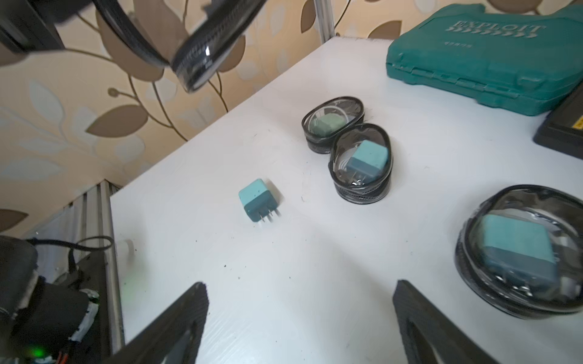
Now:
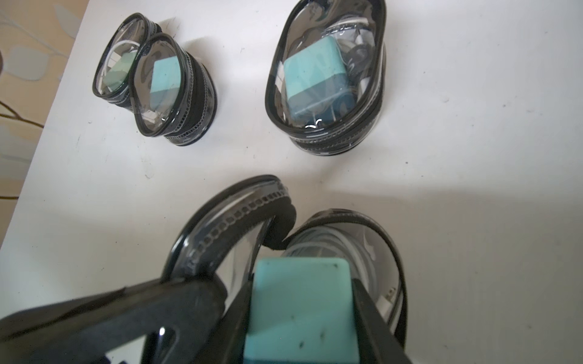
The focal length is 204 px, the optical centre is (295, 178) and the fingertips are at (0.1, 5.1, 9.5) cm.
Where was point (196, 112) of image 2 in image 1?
[379, 190]
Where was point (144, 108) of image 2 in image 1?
[339, 162]
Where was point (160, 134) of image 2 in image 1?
[345, 187]
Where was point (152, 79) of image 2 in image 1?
[357, 149]
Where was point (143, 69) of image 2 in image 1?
[352, 138]
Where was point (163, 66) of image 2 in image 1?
[370, 146]
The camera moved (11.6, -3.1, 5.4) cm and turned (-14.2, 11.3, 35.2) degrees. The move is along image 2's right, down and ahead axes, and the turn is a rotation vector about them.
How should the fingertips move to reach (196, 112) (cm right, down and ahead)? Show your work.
Same point in image 1: (379, 190)
Lens distortion: small
Corrected for the turn = (379, 190) rotated by (14.2, -11.3, -35.2) degrees = (316, 104)
Shift in x = 316 - 196 = 120 px
Pixels from centre = 316 - 295 = 21 px
Depth = (focal length * move right - pixels from centre * move ahead) / shift = (204 * 11.6 - 21 * 5.4) / 120 = (2366.4 - 113.4) / 120 = 2253 / 120 = 18.8 cm
Right of the camera ≈ -9.2 cm
Down from the camera ≈ -5.7 cm
Offset = (right, down, depth) - fingertips = (-9.2, -5.7, 18.8) - (0.1, 5.1, 9.5) = (-9.3, -10.8, 9.3) cm
If I closed now, would that point be between the fingertips? no
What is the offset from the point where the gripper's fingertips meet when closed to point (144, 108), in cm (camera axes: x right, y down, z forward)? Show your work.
Same point in image 1: (339, 162)
Lens distortion: small
Corrected for the turn = (339, 162) rotated by (14.2, -11.3, -35.2) degrees = (268, 101)
Shift in x = 268 - 144 = 124 px
Pixels from centre = 268 - 295 = -27 px
Depth = (focal length * move right - pixels from centre * move ahead) / shift = (204 * 11.6 - (-27) * 5.4) / 124 = (2366.4 - (-145.8)) / 124 = 2512.2 / 124 = 20.3 cm
Right of the camera ≈ -15.1 cm
Down from the camera ≈ -6.5 cm
Offset = (right, down, depth) - fingertips = (-15.1, -6.5, 20.3) - (0.1, 5.1, 9.5) = (-15.2, -11.6, 10.8) cm
If I closed now, would that point be between the fingertips? no
